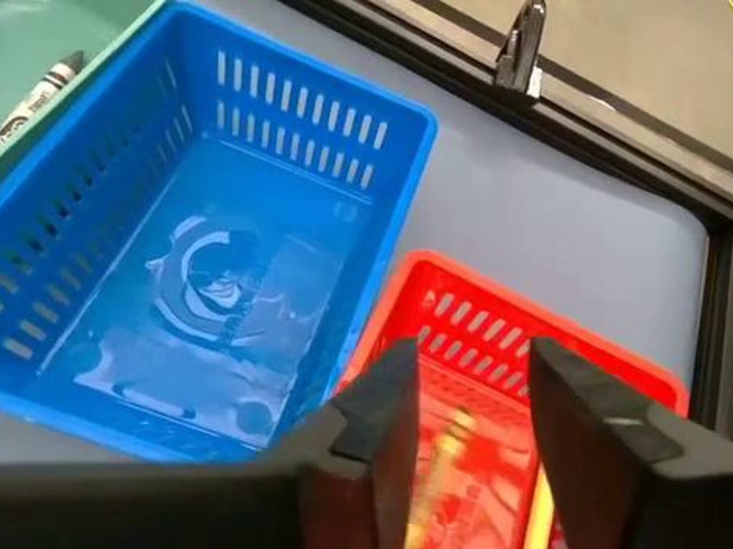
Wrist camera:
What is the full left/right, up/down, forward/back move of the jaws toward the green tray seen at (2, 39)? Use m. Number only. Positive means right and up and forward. -0.200, +0.077, +0.150
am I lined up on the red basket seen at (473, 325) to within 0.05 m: yes
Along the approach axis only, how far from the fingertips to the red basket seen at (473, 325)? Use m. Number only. 0.082
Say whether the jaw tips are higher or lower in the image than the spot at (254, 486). higher
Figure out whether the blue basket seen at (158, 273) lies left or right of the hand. left
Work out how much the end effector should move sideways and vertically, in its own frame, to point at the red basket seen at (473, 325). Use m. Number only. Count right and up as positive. +0.006, -0.030
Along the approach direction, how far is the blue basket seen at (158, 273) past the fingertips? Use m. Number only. 0.095
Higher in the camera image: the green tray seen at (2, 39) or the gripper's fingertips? the green tray seen at (2, 39)
